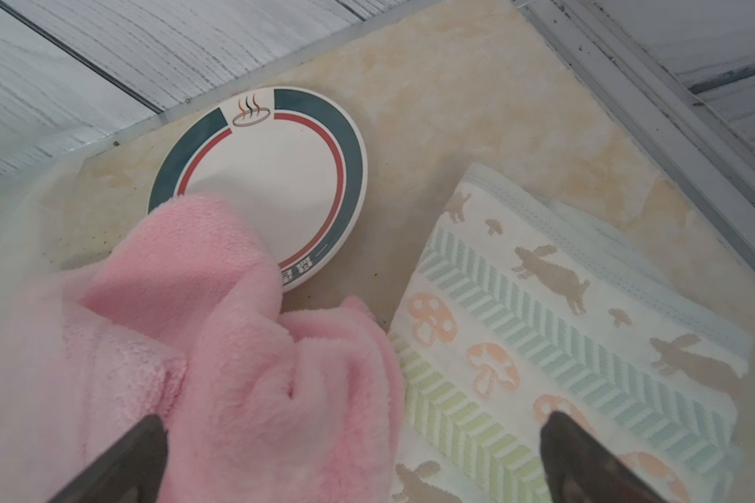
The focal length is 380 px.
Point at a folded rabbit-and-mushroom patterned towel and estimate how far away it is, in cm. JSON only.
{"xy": [582, 343], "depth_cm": 19.6}
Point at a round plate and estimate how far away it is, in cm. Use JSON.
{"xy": [278, 173], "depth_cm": 29.6}
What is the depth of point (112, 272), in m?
0.24
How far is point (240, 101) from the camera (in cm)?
32.3
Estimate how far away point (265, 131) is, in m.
0.31
